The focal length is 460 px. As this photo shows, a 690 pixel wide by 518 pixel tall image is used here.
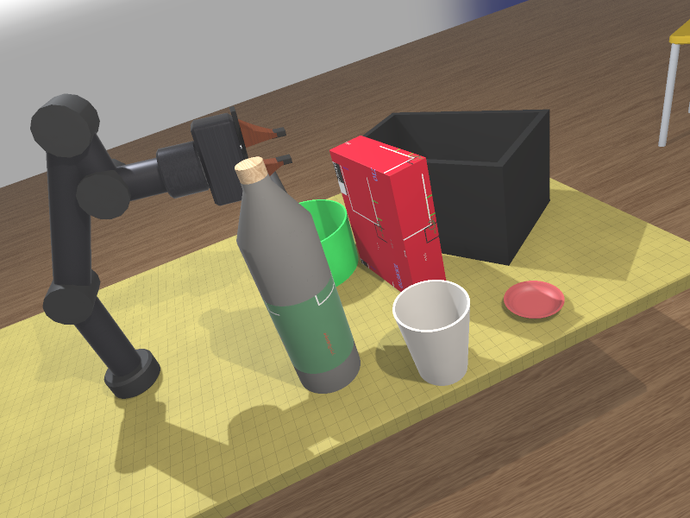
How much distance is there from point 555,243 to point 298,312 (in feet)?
1.477

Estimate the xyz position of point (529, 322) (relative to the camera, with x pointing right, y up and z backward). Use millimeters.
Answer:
(246, -85, -616)

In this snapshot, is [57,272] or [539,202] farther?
[539,202]

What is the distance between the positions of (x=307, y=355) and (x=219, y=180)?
0.245 metres

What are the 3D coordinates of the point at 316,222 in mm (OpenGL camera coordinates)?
(-54, 71, -889)

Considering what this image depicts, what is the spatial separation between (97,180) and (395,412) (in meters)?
0.443

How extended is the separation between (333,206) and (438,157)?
0.780ft

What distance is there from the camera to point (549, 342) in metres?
0.583

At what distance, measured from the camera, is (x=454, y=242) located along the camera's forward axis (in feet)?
2.481

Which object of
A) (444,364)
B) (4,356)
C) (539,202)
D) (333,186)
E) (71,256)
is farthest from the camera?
(333,186)

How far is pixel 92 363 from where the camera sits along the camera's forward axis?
30.92 inches

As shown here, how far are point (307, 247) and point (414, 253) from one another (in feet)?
0.689

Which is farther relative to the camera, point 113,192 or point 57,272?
point 57,272

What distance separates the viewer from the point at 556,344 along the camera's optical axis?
1.932 feet

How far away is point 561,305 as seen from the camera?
1.994ft

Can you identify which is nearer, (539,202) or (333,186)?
(539,202)

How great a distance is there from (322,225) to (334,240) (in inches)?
5.82

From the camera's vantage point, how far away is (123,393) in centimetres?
68.1

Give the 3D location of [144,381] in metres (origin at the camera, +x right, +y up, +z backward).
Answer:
(-0.299, -0.182, -0.688)

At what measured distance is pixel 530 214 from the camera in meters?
0.757

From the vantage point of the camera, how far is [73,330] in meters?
0.887

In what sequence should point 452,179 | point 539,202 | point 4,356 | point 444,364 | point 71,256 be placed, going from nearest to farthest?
point 444,364
point 71,256
point 452,179
point 539,202
point 4,356

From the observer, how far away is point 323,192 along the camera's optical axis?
8.363ft
